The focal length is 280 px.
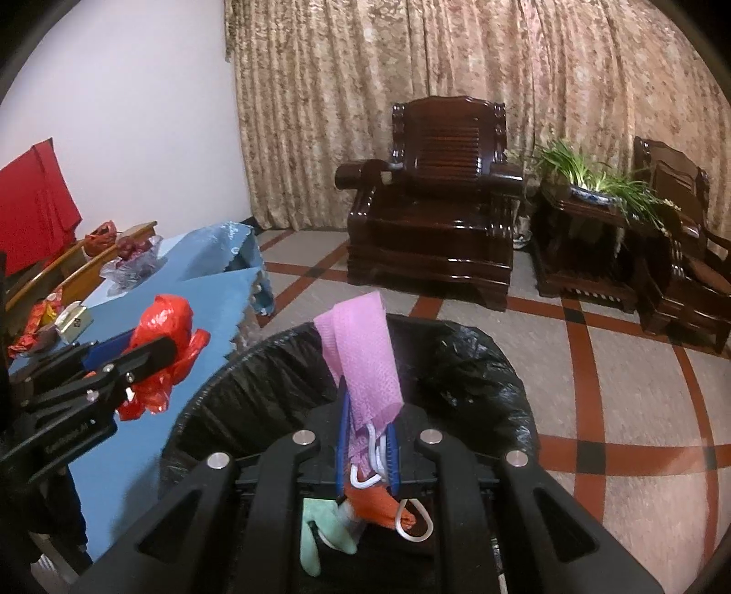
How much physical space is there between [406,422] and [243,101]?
2972 millimetres

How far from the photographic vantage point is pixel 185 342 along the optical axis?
0.476 feet

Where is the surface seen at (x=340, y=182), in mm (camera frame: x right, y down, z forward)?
(-121, -604, 1221)

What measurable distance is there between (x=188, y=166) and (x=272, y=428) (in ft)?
7.83

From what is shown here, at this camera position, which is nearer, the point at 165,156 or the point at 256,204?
the point at 165,156

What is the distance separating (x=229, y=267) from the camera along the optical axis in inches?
39.91

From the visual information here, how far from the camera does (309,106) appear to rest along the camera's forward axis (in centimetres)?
178.0

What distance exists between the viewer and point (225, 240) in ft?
3.27

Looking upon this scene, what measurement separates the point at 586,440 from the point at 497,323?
63.1 cm

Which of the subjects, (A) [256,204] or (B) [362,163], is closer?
(B) [362,163]

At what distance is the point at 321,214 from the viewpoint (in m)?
2.32

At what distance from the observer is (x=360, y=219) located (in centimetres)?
128.0

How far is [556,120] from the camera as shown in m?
1.10

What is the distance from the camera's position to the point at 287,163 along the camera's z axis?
212.5 cm

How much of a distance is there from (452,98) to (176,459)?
1.96m

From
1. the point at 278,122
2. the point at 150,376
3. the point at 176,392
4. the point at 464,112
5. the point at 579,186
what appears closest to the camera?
the point at 150,376

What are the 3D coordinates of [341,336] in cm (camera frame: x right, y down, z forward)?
(-1.1, 1.1, 12.5)

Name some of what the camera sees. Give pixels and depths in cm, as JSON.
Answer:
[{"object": "pink face mask", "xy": [366, 361], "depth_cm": 11.8}, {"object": "black-lined trash bin", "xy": [480, 366], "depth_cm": 24.2}]
